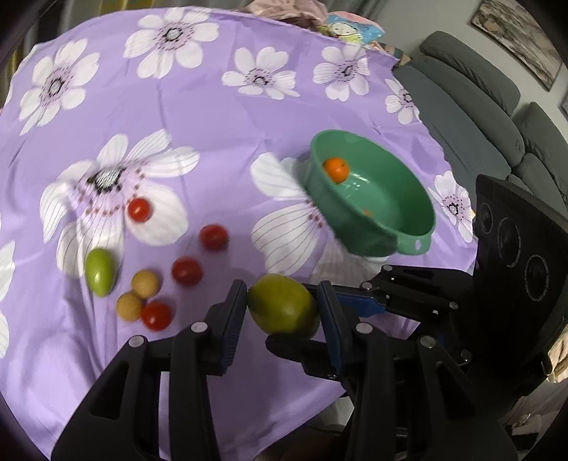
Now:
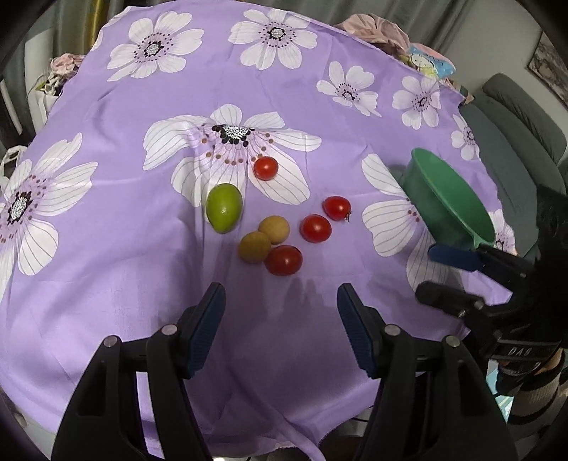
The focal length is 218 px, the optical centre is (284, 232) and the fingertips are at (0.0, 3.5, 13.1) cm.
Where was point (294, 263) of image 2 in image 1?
[163, 318]
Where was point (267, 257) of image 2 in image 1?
[142, 315]
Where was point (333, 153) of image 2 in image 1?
[216, 165]
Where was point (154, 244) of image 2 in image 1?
[56, 324]
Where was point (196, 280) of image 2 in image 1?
[91, 351]
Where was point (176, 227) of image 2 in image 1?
[64, 307]
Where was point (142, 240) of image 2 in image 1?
[50, 321]
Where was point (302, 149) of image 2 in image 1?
[177, 174]
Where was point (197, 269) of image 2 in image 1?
[91, 339]
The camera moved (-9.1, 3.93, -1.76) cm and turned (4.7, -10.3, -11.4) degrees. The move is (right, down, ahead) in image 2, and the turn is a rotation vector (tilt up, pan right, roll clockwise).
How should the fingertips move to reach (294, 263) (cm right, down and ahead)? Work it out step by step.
Match in image 1: (163, 318)
Lens distortion: too large to triangulate
Depth by eye ≈ 17.1 cm
Right of the camera = (x - centre x) · depth / focal length = (294 - 284) · 17.1 / 218 = 0.8 cm
Down from the camera = (y - centre y) · depth / focal length = (263 - 232) · 17.1 / 218 = 2.4 cm
From the fingertips = (right, down, depth) - fingertips = (0.8, 2.4, 17.1) - (0.0, 3.5, 13.1) = (0.8, -1.1, 4.0) cm
Between the fingers? no
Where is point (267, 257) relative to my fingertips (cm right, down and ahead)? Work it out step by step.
Match in image 1: (142, 315)
Lens distortion: too large to triangulate
Depth by eye ≈ 17.3 cm
Right of the camera = (x - centre x) · depth / focal length = (267 - 284) · 17.3 / 218 = -1.3 cm
Down from the camera = (y - centre y) · depth / focal length = (257 - 232) · 17.3 / 218 = 2.0 cm
From the fingertips = (right, down, depth) - fingertips = (-1.3, 2.0, 17.3) - (0.0, 3.5, 13.1) = (-1.3, -1.5, 4.2) cm
Between the fingers? no
